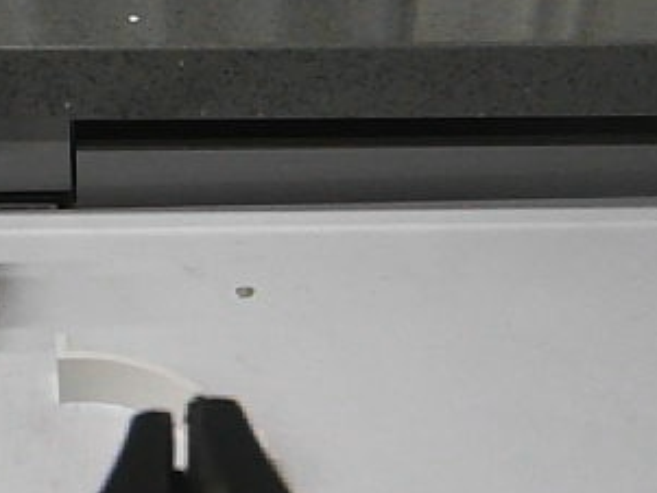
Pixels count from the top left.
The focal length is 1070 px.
- Range to the spot at (644, 347), in millimetres? Digits only.
= 491
- The spot at (544, 62) is how far from the camera, in millimetres? Digits only.
= 550
- distance from camera to the spot at (276, 219), in millimetres? Digits only.
= 573
- Which of the spot at (94, 101) and the spot at (649, 428) is at the front, depth-wise?
= spot at (649, 428)
- The spot at (393, 140) and the spot at (180, 94): distance, in millimetres? Digits only.
= 122
- 1300 millimeters: is the spot at (393, 140) farther than that from the camera?
= No.
